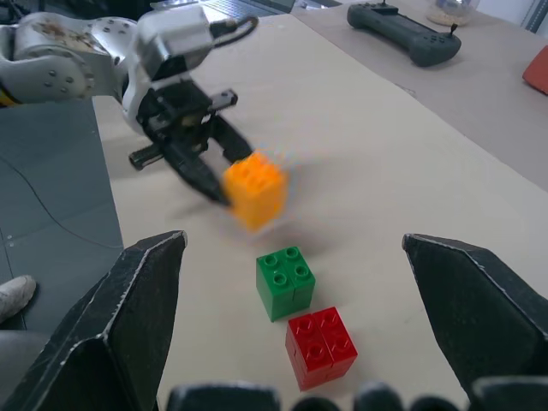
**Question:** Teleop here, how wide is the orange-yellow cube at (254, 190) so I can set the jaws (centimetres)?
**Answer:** 4.8

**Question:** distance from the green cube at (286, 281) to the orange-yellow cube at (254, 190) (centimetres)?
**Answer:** 6.2

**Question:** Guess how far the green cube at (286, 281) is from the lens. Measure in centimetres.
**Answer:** 21.5

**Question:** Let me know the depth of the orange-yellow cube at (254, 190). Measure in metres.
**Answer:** 0.223

